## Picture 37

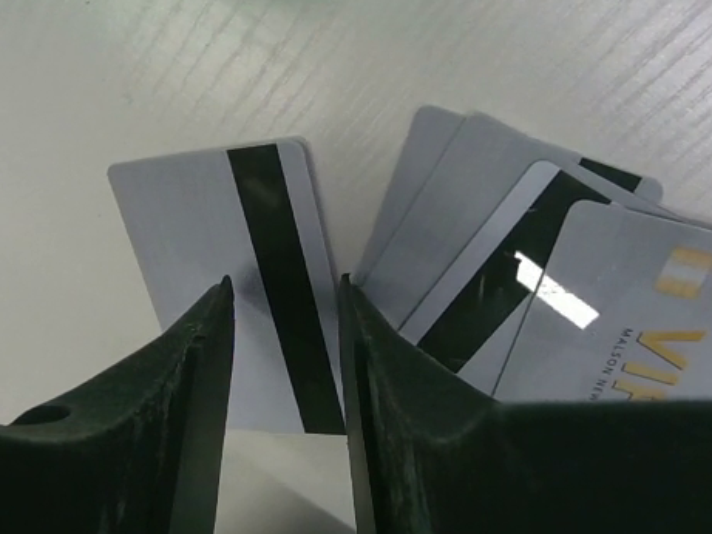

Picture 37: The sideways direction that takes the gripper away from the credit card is right.
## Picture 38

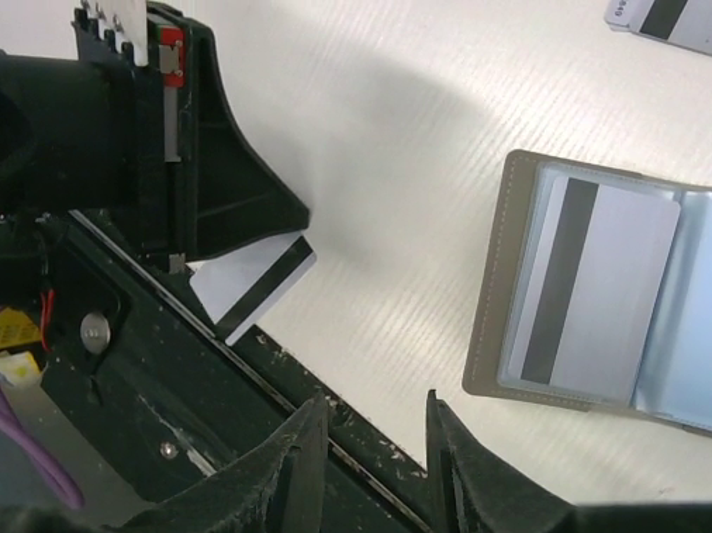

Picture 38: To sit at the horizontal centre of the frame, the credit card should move left.
